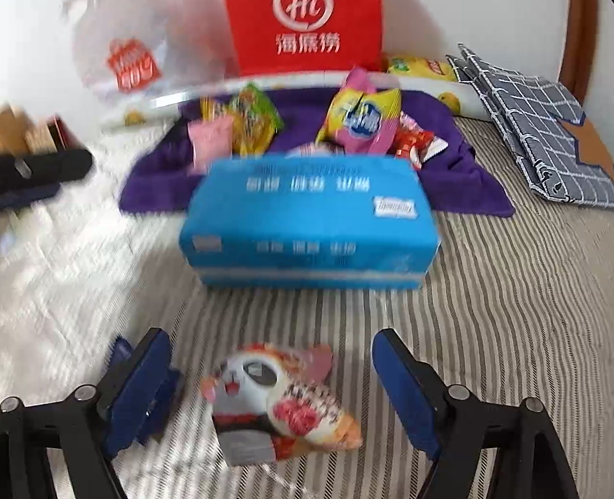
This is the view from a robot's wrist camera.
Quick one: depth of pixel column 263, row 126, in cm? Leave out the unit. 31.9
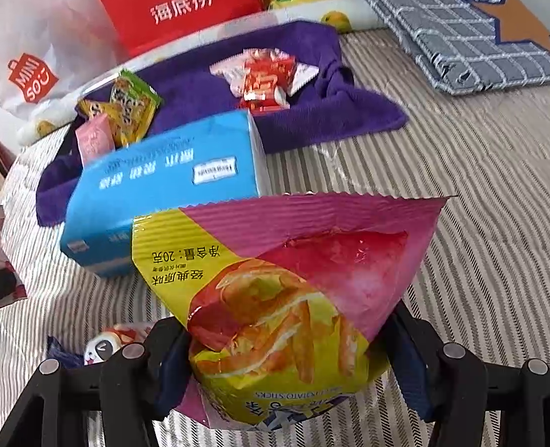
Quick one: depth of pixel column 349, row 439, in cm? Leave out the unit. 13.3
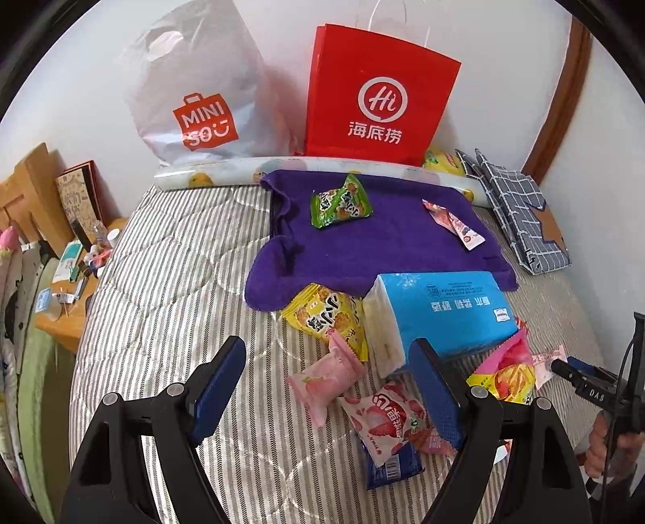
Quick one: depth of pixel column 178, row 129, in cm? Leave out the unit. 28.8
